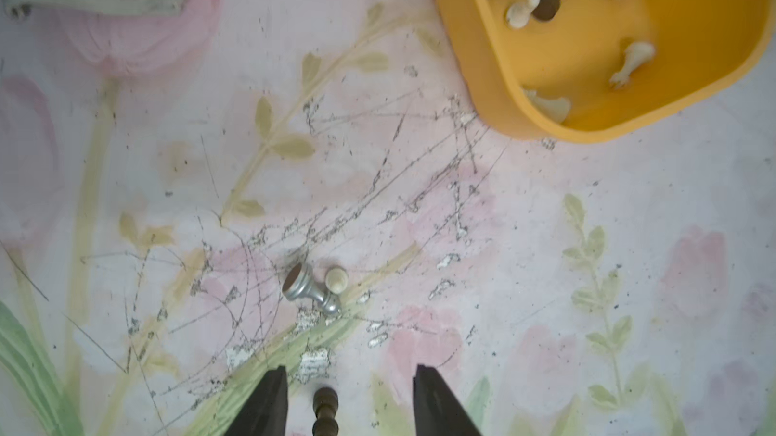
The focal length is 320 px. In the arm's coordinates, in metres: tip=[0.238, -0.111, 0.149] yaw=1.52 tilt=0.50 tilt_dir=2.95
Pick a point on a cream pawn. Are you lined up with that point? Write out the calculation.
Cream pawn: pixel (335, 280)
Where the gripper would land: (337, 287)
Offset right in the image ≈ -0.001 m
Offset up in the image ≈ 0.005 m
Image right, in the arm's axes = (cos(yaw), sin(yaw)) = (cos(1.52), sin(1.52)) = (0.051, 0.999)
Image up, in the arm's axes = (-sin(yaw), cos(yaw)) = (-0.999, 0.051)
Move = offset right × image right + offset up × image up = -0.001 × (0.051, 0.999) + 0.005 × (-0.999, 0.051) = (-0.005, -0.001) m
Target = tip + move = (0.238, -0.111) + (-0.005, -0.001) = (0.233, -0.112) m
Distance to move = √((-0.005)² + (-0.001)²) = 0.005 m
Lined up (within 0.02 m)? 0.005 < 0.02, so yes
